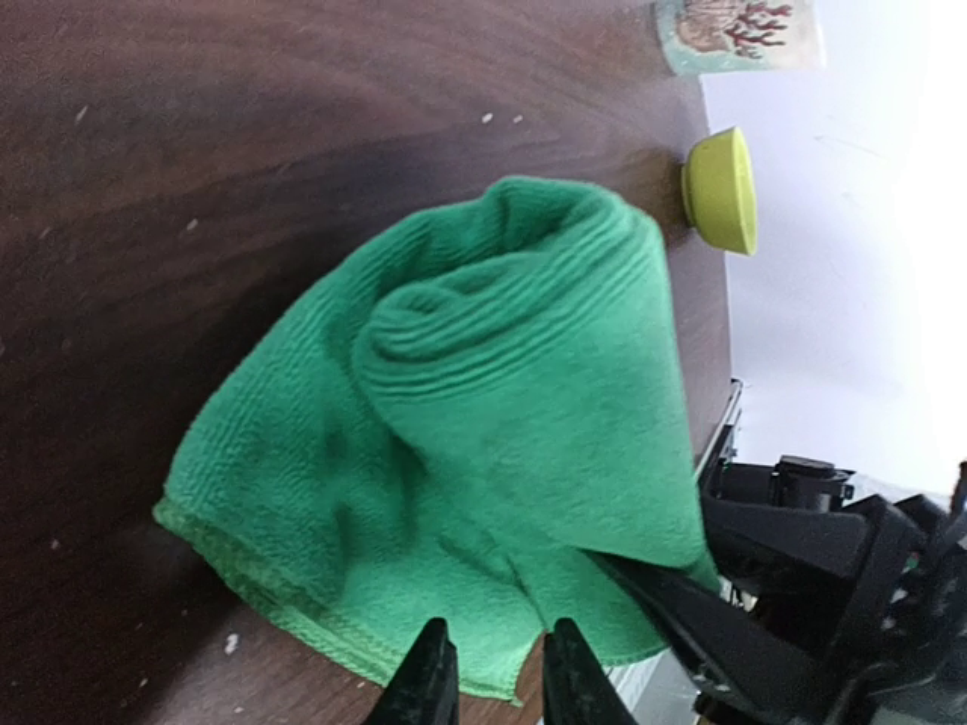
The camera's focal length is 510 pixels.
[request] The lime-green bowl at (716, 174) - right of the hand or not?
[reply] yes
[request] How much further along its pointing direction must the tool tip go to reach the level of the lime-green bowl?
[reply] 0.317 m
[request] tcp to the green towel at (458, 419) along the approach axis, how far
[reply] 0.023 m
